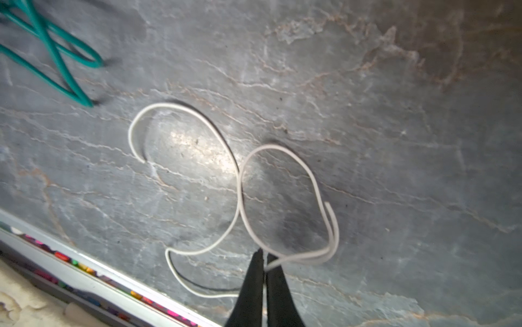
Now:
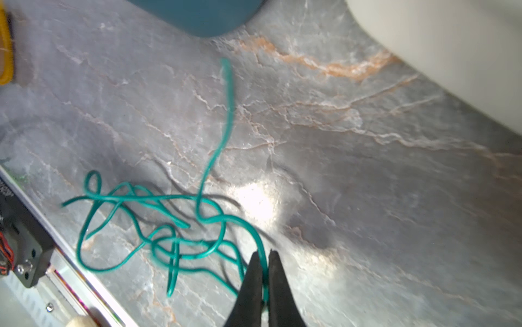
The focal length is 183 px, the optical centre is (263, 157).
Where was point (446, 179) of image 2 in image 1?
out of view
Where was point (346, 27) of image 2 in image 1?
out of view
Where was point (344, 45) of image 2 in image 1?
out of view
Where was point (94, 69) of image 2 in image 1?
out of view
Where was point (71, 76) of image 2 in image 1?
out of view
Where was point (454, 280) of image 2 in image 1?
out of view
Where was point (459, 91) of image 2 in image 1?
out of view
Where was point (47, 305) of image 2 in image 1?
out of view
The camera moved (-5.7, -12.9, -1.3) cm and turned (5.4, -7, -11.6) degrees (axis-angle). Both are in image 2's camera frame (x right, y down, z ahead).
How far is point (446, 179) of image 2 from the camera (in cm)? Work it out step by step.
In image 1: out of view, so can't triangulate
Estimated depth ~ 8.9 cm
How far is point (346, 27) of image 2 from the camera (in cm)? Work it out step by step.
In image 1: out of view, so can't triangulate
Estimated depth ~ 9.4 cm
